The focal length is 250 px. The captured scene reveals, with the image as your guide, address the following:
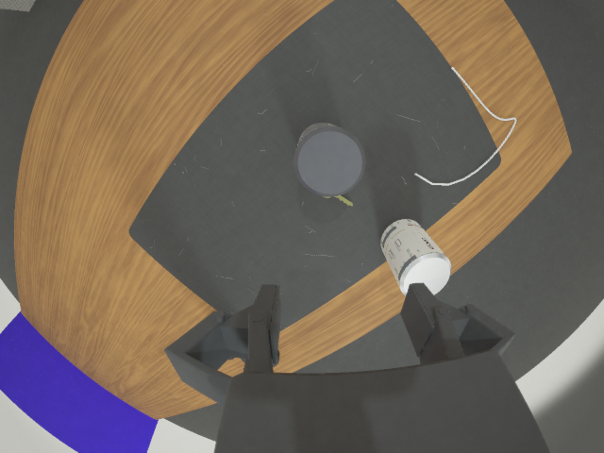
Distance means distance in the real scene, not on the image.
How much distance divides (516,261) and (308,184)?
2025mm

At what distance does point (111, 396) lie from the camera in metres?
0.781

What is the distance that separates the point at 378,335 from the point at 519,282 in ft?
4.211

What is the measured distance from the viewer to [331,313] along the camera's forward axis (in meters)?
0.460

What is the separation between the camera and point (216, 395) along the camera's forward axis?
0.233 ft

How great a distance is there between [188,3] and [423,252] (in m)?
0.471

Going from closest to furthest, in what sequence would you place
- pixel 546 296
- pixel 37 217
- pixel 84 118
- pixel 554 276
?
pixel 84 118
pixel 37 217
pixel 554 276
pixel 546 296

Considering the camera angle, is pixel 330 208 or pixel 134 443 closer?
pixel 330 208

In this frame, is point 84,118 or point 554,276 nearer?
point 84,118

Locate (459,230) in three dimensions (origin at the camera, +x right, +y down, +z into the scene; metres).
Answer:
(0.272, 0.007, 0.379)

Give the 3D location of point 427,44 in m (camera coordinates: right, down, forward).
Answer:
(0.174, -0.253, 0.257)

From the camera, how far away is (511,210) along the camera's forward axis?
14.12 inches

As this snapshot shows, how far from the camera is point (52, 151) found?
0.321m

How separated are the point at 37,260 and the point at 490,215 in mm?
1136

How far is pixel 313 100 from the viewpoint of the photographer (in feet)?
0.992

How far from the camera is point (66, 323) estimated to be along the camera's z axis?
56.3cm

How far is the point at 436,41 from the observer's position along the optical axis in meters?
0.253
